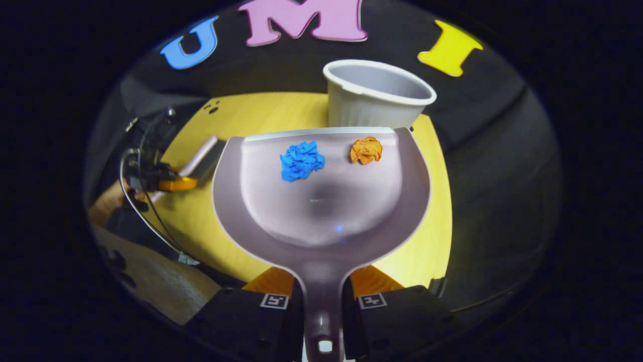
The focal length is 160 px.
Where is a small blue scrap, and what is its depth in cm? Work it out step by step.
Pixel: (302, 160)
Edges: (282, 166), (321, 154)
Size in pixels = √((321 − 282)² + (166 − 154)²) = 41 px
Actual size ≈ 4.5 cm
Depth = focal length × actual size ÷ size in pixels = 160 × 4.5 ÷ 41 = 17.6 cm
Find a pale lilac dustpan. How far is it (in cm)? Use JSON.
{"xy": [320, 224], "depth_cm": 15.7}
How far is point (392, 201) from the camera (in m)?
0.156
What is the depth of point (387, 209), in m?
0.154
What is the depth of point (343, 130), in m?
0.170
